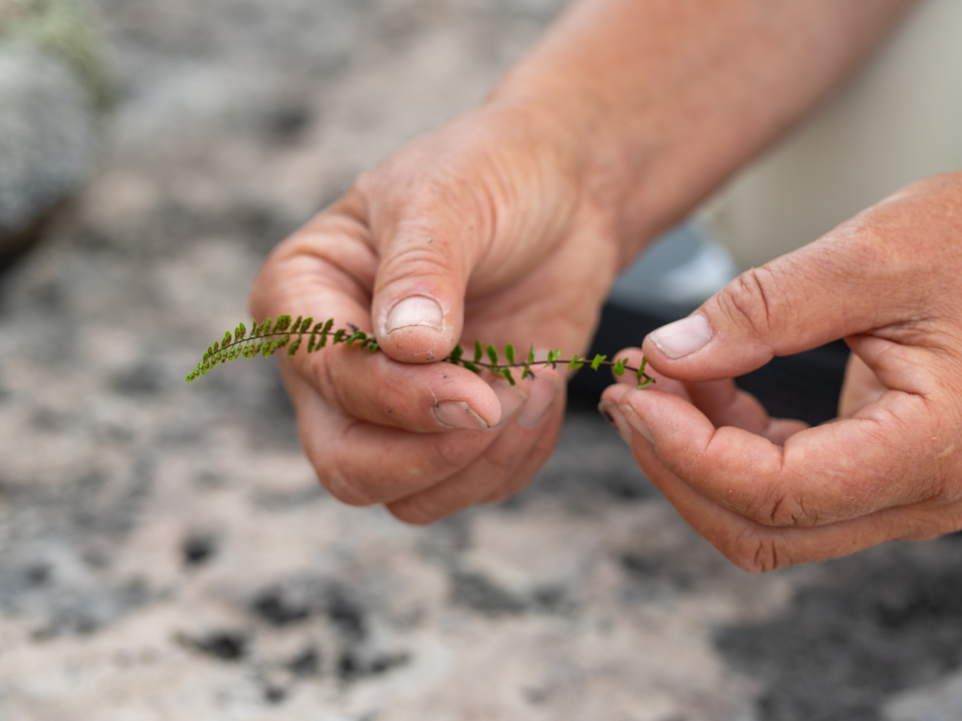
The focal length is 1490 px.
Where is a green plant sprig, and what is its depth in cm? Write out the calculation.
Pixel: (329, 333)
Edges: (207, 348), (643, 367)
Apparent span = √((643 − 207)² + (367 − 348)²) = 436 px
Actual span ≈ 12.5 cm
Depth = focal length × actual span ÷ apparent span = 1490 × 12.5 ÷ 436 = 42.7 cm
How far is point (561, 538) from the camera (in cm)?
58.2
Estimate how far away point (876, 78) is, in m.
0.640
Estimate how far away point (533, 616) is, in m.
0.542
